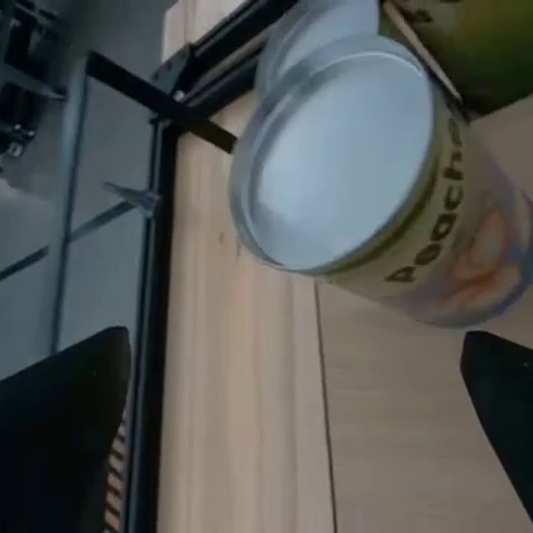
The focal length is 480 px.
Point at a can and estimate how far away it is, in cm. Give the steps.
Position in the image: (378, 206)
Endpoints: (293, 271), (470, 131)
Size in the image = √((470 − 293)² + (271 − 131)²) = 226 px
True size ≈ 5.8 cm
Depth = focal length × true size ÷ size in the image = 480 × 5.8 ÷ 226 = 12.3 cm
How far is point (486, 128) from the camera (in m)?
0.200
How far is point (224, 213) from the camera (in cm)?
38.1
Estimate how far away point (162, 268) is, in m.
0.413
